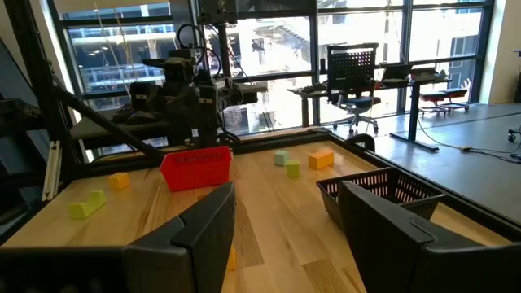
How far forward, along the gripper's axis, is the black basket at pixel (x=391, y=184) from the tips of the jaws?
The fingertips would come level with the black basket after a forward move of 32.0 cm.
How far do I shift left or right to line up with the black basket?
Seen from the wrist camera, the black basket is offset from the fingertips by 21.2 cm to the right.
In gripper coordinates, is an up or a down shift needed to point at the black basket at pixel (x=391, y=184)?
In the gripper's frame, the vertical direction toward the black basket at pixel (x=391, y=184) is down.
